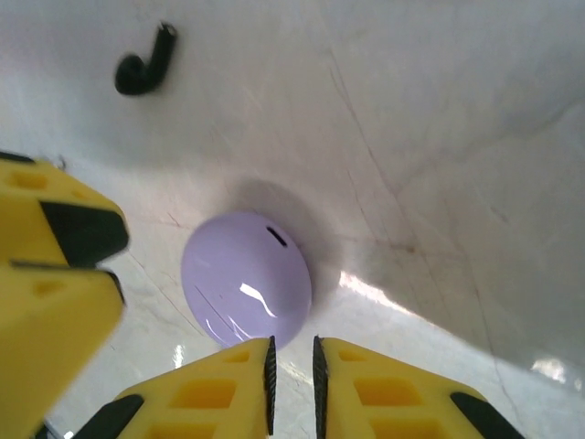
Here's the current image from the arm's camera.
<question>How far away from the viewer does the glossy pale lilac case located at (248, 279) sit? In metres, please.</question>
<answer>about 0.108 metres</answer>
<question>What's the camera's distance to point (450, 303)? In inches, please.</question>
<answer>about 3.8 inches</answer>
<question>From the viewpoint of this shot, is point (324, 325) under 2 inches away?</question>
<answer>no</answer>
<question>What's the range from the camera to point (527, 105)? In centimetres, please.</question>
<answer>about 7.6 centimetres</answer>
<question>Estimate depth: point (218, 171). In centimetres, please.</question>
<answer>about 13.1 centimetres</answer>
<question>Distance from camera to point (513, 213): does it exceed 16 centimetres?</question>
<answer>no</answer>
